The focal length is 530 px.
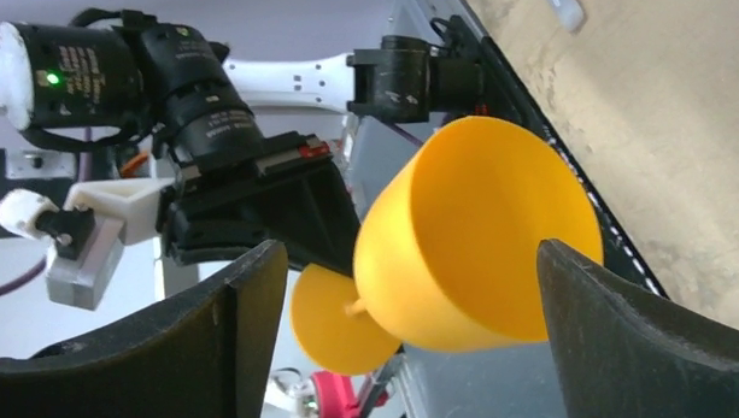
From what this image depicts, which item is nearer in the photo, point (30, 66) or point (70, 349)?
point (70, 349)

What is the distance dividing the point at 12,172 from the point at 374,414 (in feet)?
2.960

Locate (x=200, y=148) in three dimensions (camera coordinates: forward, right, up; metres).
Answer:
(0.311, -0.097, 0.035)

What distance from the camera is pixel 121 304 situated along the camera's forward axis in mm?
2567

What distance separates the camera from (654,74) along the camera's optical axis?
370 millimetres

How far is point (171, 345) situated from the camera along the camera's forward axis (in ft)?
0.274

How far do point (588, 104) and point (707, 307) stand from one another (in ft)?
0.624

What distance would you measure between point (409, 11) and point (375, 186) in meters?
0.316

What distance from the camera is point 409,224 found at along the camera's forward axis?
0.177 metres

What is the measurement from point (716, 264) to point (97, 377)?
38.2 cm

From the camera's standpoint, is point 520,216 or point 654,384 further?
point 520,216

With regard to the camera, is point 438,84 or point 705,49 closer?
point 705,49

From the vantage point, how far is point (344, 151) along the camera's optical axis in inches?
42.96

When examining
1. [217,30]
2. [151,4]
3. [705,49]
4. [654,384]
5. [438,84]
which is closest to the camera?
[654,384]

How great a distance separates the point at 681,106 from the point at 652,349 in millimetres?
342

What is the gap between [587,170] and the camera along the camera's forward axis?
0.446 meters

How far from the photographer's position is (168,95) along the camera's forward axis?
1.057ft

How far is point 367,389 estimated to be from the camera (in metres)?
1.006

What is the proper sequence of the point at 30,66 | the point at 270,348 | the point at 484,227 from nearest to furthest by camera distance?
the point at 270,348, the point at 484,227, the point at 30,66

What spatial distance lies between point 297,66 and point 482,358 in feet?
1.326

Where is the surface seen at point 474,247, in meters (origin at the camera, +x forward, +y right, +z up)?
(0.186, 0.038, -0.014)

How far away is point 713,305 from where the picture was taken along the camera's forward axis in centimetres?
34.1

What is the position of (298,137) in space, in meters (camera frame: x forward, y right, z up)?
(0.324, -0.043, 0.044)
